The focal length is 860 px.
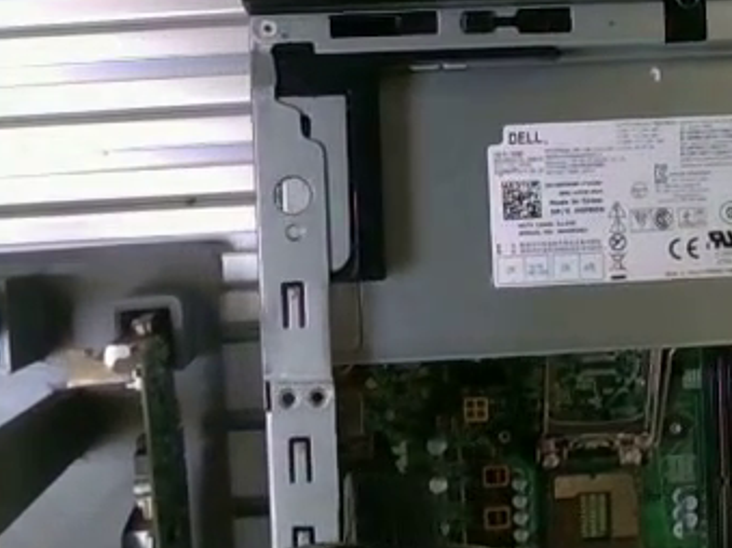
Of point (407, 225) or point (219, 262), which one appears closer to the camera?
point (407, 225)

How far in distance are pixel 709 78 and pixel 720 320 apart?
64 millimetres

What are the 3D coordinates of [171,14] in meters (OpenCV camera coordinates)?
(-0.086, -0.115, 0.369)

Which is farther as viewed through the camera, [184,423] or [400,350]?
[184,423]

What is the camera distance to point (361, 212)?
21.0 centimetres

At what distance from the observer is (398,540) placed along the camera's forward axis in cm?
13.2

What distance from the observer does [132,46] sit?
14.52 inches

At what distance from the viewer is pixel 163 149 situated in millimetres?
372

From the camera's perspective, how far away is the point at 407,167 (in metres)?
0.222

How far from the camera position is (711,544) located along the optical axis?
38.2cm

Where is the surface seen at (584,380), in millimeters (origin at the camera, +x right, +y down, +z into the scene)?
(93, 46, 373)

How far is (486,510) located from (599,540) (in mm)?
52

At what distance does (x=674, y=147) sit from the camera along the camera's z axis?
226mm

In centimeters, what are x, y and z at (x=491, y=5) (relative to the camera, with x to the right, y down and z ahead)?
(3.1, -6.7, 21.1)

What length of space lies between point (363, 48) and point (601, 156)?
0.226 ft

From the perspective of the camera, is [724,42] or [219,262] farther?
[219,262]

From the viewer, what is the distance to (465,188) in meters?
0.223

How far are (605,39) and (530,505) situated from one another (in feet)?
0.740

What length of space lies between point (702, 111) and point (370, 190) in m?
0.092

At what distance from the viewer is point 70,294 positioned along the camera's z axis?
1.211ft

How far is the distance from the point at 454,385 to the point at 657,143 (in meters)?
0.169
